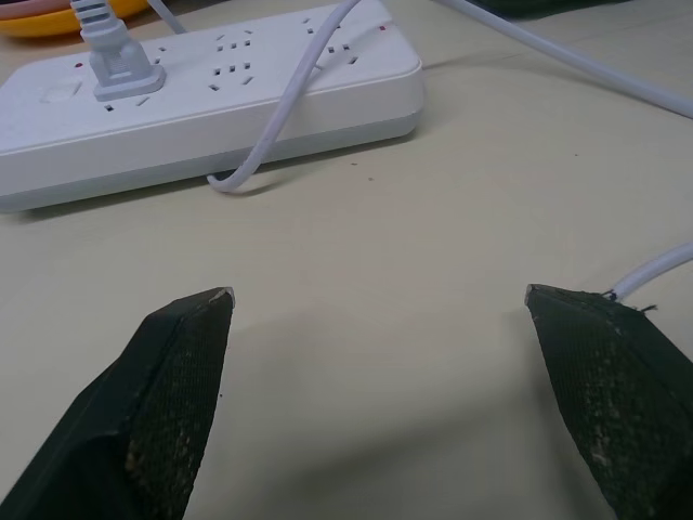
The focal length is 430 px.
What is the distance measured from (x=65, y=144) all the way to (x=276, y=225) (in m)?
0.09

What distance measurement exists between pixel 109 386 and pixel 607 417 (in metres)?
0.08

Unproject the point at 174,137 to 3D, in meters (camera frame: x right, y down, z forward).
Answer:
(-0.066, -0.048, 0.163)

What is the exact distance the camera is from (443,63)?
22.2 centimetres

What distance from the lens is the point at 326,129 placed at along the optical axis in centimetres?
17.0

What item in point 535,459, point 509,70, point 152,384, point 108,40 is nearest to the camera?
point 152,384

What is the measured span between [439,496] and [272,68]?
161 millimetres

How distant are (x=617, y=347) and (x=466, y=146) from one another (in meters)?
0.12

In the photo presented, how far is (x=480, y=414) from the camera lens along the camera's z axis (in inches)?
3.95

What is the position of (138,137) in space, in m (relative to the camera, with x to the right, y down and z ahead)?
(-0.079, -0.048, 0.161)

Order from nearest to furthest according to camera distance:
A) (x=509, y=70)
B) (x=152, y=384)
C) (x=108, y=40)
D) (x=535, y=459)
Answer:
(x=152, y=384) < (x=535, y=459) < (x=108, y=40) < (x=509, y=70)

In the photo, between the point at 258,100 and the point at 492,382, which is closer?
the point at 492,382

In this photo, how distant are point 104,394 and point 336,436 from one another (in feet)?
0.18

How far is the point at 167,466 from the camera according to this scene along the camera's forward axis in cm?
6.5

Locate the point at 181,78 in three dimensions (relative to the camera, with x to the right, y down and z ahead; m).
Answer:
(-0.069, -0.077, 0.178)

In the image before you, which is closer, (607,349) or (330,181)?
(607,349)

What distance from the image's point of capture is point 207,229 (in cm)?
16.3

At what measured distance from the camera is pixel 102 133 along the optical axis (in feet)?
0.52

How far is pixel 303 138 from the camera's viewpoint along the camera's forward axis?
0.17 m

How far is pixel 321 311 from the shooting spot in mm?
124

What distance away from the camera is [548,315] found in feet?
0.30

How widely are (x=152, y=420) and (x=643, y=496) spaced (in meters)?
0.07
